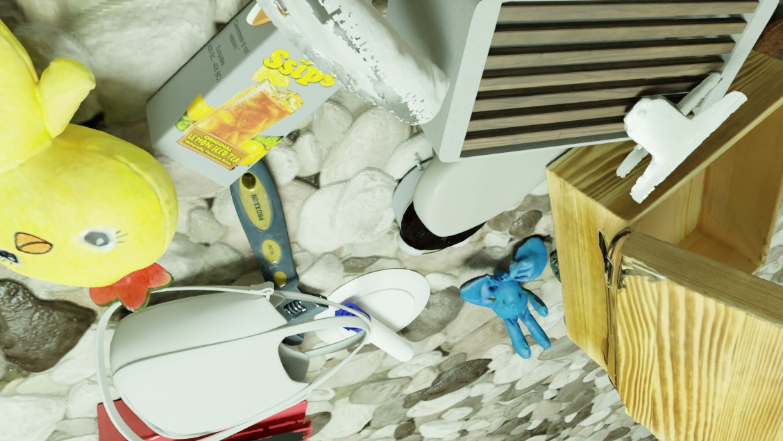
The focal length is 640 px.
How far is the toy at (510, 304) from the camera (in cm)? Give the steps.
Edges: (526, 238), (526, 358)
True size ≈ 14.2 cm
Size in pixels = 358 − 238 = 120 px
Depth = focal length × true size / size in pixels = 640 × 14.2 / 120 = 75.7 cm
